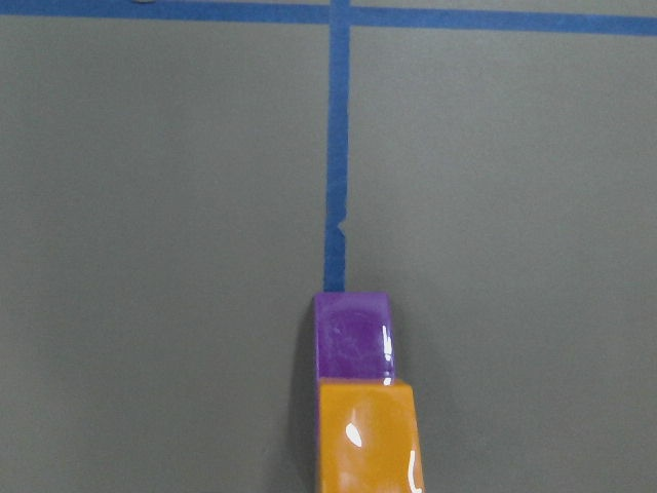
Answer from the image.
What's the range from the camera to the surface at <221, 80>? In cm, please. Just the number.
22.5
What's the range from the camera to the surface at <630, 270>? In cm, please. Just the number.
22.2
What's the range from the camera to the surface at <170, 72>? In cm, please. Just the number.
22.5
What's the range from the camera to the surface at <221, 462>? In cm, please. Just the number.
20.6
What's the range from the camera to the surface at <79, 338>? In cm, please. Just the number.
21.0
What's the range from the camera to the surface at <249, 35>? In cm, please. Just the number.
22.8
